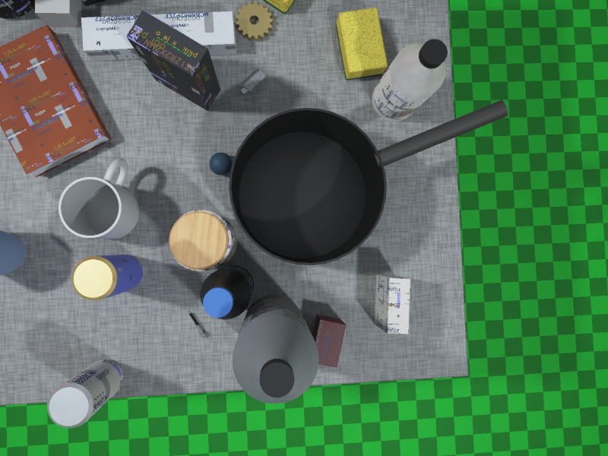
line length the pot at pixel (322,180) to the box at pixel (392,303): 209 mm.
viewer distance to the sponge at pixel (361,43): 737 mm.
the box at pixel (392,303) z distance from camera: 680 mm.
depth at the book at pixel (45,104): 711 mm.
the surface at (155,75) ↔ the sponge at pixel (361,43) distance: 296 mm.
